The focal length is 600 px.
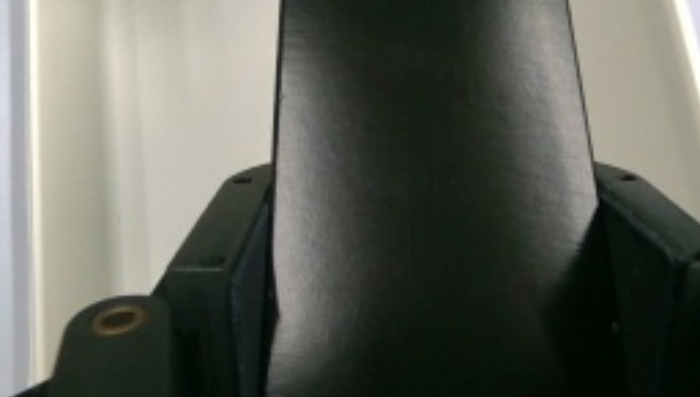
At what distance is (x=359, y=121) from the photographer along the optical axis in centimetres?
9.0

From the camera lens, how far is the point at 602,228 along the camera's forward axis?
8.5 cm

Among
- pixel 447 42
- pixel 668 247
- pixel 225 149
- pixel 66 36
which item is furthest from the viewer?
pixel 225 149

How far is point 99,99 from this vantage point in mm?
219

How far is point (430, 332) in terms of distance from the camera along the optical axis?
8.2cm

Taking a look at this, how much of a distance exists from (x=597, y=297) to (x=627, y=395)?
1.3 centimetres

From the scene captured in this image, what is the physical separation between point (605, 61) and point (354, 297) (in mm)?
181

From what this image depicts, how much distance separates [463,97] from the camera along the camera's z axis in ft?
0.297

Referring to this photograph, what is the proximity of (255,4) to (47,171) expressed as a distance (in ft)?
0.336

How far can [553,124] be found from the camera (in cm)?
8.9

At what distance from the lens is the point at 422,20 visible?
0.309 ft

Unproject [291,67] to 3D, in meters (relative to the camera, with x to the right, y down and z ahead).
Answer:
(-0.009, -0.021, 0.093)

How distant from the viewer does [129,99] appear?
0.734 feet

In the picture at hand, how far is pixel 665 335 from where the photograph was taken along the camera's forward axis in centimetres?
7.0

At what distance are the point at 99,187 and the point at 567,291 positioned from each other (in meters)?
0.178

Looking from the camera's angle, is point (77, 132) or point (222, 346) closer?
point (222, 346)

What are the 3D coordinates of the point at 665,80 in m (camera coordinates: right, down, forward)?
(0.107, -0.040, 0.194)

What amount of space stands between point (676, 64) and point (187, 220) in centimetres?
17.9

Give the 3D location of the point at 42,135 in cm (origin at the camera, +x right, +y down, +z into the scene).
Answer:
(-9.7, -2.0, 19.2)

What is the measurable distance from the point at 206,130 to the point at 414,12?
0.149 m

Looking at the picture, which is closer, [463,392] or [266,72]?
[463,392]

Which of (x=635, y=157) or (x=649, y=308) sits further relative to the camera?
(x=635, y=157)

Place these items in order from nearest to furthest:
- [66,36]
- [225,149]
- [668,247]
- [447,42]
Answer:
[668,247] → [447,42] → [66,36] → [225,149]
